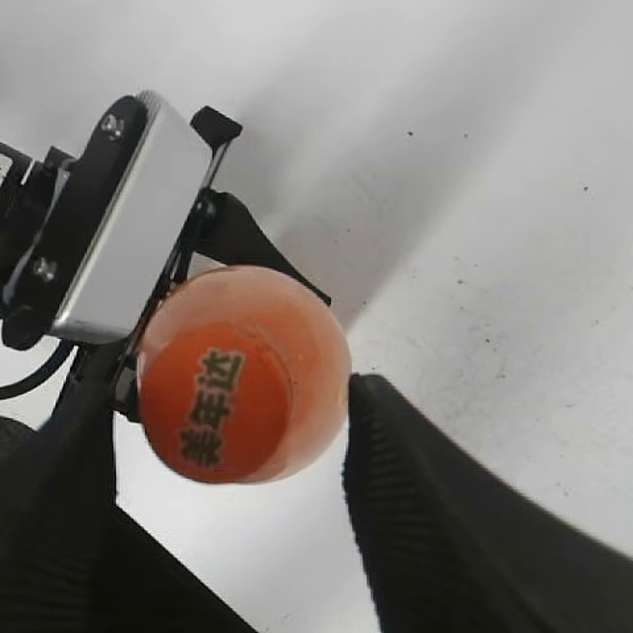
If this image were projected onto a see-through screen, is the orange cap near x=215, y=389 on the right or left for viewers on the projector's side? left
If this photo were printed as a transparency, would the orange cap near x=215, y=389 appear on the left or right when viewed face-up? left
